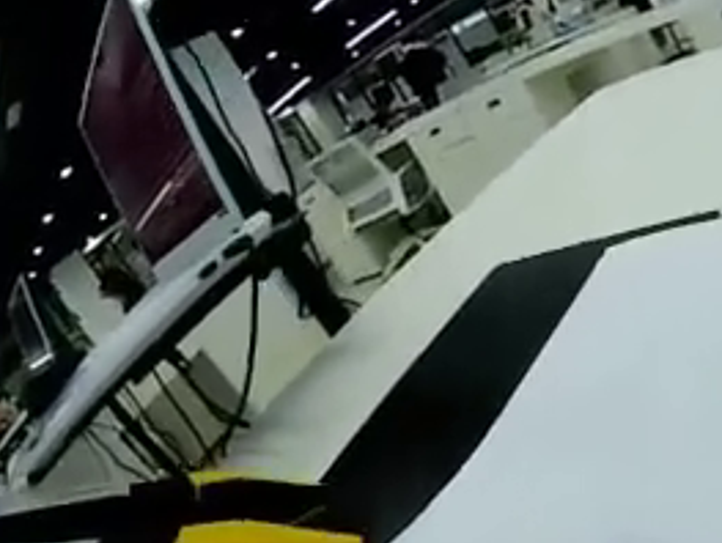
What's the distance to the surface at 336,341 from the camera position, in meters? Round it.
roughly 0.53 m
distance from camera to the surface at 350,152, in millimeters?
roughly 3266 mm
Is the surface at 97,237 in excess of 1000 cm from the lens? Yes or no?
no
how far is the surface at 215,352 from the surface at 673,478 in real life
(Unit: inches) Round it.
roughly 75 in
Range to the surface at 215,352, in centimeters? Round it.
roughly 194 cm
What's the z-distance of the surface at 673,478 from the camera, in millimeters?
roughly 152 mm
